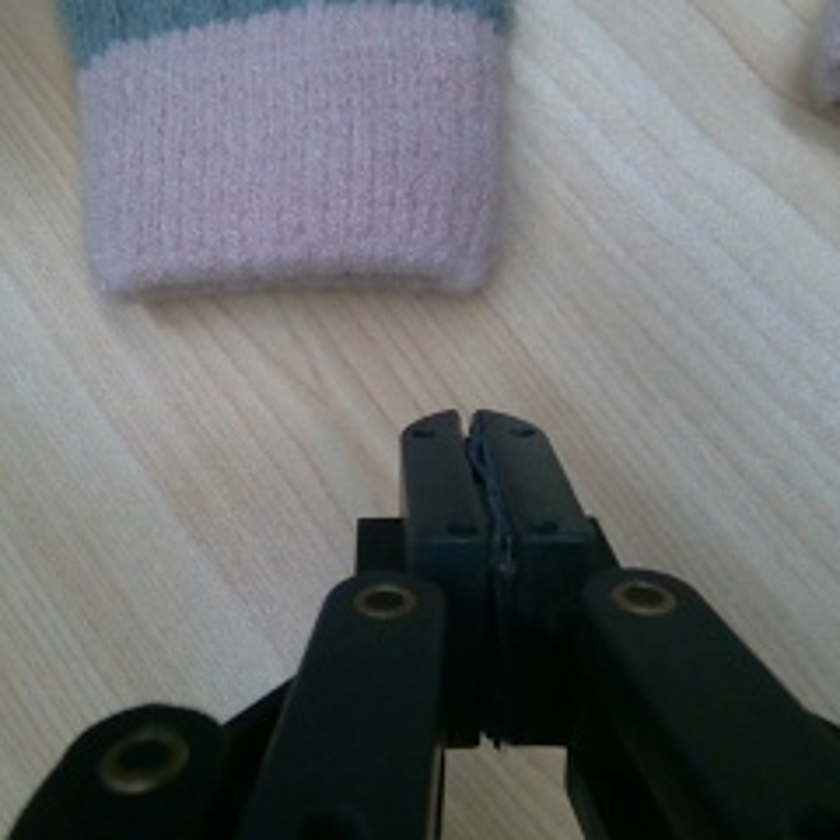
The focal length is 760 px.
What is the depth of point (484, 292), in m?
0.152
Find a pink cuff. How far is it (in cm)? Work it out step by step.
Pixel: (285, 148)
Opposite edges: (82, 148), (505, 148)
Span in the image = 505 - 82 = 423 px
True span ≈ 8.5 cm
Depth = focal length · true span / span in the image = 760 · 8.5 / 423 = 15.3 cm
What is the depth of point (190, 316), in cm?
15.8
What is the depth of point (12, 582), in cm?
15.6
